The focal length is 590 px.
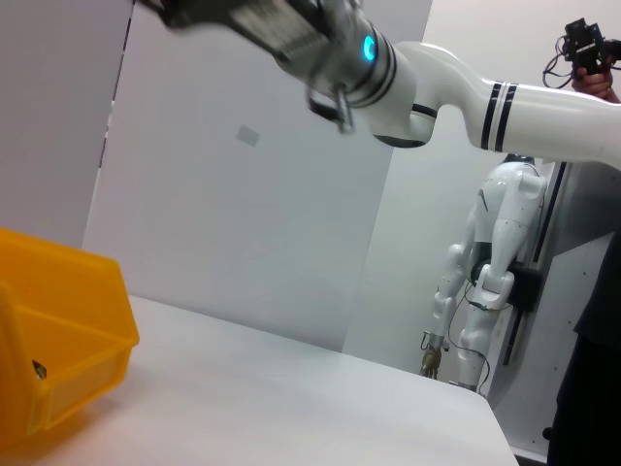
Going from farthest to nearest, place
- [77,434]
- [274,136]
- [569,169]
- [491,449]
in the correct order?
[569,169] > [274,136] > [491,449] > [77,434]

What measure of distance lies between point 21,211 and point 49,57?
0.584 feet

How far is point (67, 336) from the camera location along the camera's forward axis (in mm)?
489

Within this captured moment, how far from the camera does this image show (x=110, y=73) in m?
0.803

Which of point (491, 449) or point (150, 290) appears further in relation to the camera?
point (150, 290)

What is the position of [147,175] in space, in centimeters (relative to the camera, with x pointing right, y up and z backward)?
(-21.9, 8.5, -83.4)

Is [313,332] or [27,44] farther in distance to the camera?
[313,332]

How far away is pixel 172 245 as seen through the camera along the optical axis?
84.3cm

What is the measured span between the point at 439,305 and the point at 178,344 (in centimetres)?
171.9

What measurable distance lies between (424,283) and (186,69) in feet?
5.828

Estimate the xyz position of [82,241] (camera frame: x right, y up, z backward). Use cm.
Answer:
(-31.4, -0.8, -84.6)

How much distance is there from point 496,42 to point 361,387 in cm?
196.1

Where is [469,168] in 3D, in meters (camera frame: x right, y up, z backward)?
(0.654, 0.265, -2.346)

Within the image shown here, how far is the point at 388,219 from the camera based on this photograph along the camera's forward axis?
2.434 metres

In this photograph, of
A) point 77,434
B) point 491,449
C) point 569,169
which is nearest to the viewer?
point 77,434

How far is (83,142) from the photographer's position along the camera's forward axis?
0.782 meters

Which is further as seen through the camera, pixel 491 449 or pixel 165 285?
pixel 165 285

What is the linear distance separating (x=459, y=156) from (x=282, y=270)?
1686 millimetres

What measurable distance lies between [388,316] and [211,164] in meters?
1.752

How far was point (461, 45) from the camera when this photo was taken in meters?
2.318

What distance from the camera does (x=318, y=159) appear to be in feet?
2.686

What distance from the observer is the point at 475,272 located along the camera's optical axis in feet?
6.645

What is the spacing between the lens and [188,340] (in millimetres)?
720
